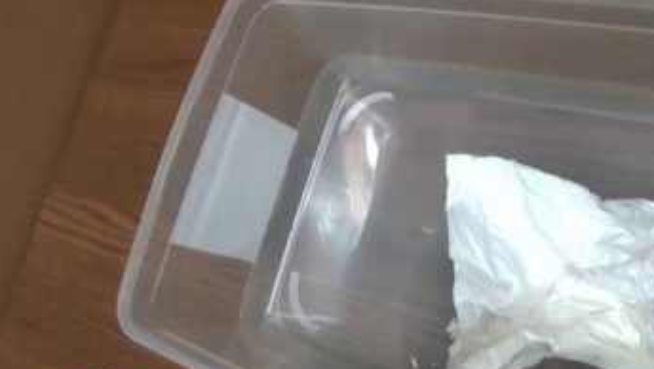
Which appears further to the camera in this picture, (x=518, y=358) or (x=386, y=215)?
(x=386, y=215)

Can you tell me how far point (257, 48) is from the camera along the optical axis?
0.337m

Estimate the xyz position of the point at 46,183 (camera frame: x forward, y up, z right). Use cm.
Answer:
(54.8, 0.1, -22.7)

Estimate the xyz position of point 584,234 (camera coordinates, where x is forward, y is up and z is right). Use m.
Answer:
(0.258, -0.022, 0.113)

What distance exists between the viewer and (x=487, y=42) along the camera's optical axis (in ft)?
0.925

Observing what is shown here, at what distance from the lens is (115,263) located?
1.576ft

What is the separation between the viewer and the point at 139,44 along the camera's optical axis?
0.533m

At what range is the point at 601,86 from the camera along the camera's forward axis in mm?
292

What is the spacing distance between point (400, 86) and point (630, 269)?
0.177m

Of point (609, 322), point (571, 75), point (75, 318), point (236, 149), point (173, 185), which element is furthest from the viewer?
point (75, 318)

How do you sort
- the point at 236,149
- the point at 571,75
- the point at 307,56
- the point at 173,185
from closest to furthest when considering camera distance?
the point at 571,75, the point at 173,185, the point at 236,149, the point at 307,56

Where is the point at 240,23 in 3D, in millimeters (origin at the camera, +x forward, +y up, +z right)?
(325, 82, -42)

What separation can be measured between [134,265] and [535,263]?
0.190 m

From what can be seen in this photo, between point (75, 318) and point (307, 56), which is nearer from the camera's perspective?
point (307, 56)

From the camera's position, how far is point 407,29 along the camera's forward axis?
0.298 meters

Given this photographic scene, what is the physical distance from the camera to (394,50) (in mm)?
338

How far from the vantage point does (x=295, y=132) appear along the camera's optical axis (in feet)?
1.232

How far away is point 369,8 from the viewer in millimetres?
292

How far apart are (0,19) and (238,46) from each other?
267mm

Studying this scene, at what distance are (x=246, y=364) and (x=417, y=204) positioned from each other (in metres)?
0.124

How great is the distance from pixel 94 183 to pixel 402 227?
0.915ft

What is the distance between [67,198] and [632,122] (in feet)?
1.414

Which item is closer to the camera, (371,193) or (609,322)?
(609,322)
